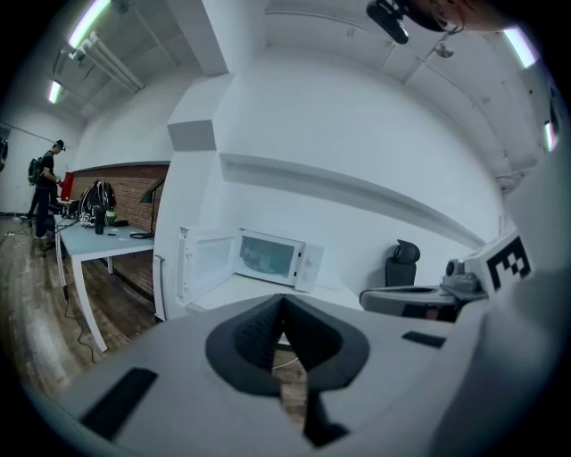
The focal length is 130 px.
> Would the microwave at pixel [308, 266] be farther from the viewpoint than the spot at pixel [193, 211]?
No
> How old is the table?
Can't tell from the photo.
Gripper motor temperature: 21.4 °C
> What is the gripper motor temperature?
21.4 °C
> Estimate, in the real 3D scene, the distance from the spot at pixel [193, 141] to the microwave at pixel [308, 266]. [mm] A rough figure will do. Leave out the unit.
1105
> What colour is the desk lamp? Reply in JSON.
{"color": "black"}
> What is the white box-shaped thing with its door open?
A microwave.
